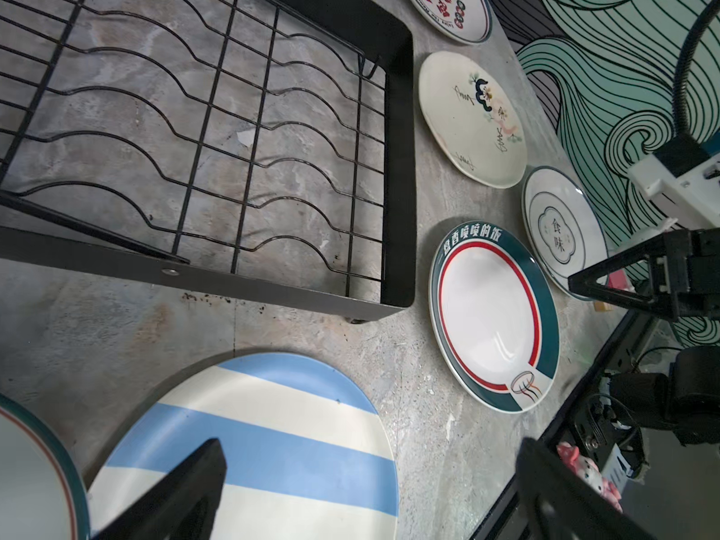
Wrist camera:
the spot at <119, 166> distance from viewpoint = 8.7 inches
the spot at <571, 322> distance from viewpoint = 16.8 inches
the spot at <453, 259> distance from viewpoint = 13.3 inches
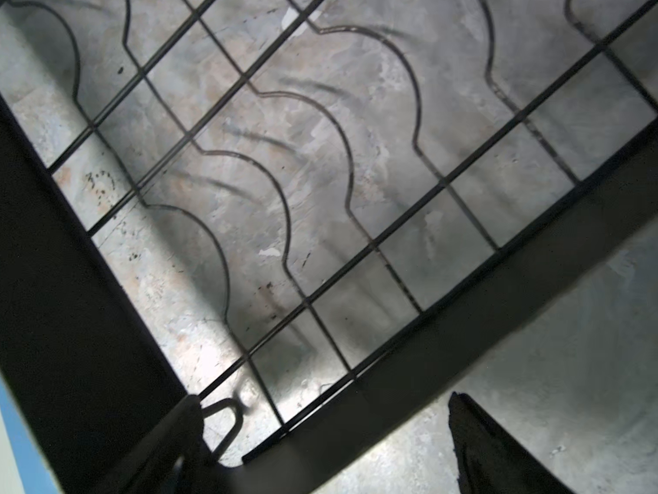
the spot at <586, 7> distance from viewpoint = 5.0 inches
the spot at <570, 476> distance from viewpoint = 5.1 inches
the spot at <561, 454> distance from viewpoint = 5.1 inches
